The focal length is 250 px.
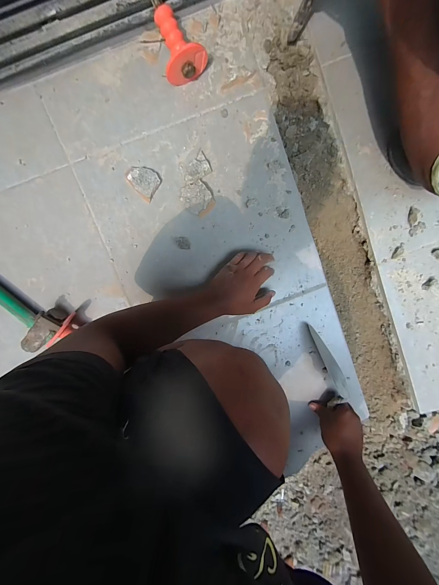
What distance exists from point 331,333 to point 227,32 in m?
0.627

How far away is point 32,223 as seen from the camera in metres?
0.505

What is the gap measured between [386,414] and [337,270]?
43.6 cm

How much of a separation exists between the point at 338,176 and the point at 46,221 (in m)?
0.611

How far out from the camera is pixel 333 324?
554 millimetres

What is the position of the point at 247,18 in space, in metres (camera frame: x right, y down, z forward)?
(0.053, -0.524, 0.485)

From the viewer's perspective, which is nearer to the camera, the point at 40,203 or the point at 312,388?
the point at 40,203

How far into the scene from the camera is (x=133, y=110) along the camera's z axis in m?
0.486

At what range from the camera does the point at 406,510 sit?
31.18 inches

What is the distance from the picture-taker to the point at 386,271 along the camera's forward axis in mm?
543

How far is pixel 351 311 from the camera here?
0.640 metres

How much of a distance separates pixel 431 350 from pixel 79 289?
2.545ft

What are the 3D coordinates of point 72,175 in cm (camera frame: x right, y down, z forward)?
(-28.8, -23.0, 49.8)

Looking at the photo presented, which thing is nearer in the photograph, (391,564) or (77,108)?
(391,564)

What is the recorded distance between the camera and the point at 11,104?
478 mm

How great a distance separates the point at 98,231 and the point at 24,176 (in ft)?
0.552

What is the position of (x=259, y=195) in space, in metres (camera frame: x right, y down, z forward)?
(0.080, -0.197, 0.514)

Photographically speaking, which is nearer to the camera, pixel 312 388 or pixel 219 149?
pixel 219 149

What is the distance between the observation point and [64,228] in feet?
1.670

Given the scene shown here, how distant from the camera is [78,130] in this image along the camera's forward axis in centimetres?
48.9

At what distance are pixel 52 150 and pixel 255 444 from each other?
60.0cm
